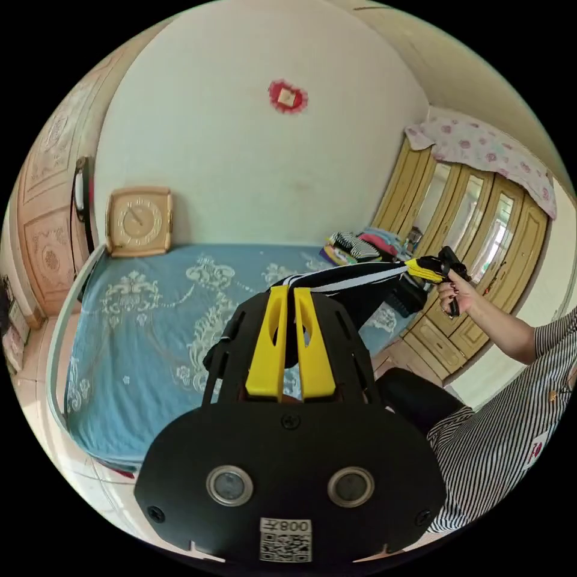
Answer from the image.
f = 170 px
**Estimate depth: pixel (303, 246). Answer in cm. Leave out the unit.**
129.3

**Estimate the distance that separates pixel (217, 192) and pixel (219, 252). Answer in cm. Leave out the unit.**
32.0

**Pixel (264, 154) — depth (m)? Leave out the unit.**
0.717

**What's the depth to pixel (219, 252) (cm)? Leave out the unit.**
83.2

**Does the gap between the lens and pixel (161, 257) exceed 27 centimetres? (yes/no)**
yes

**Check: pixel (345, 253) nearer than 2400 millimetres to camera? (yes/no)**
yes

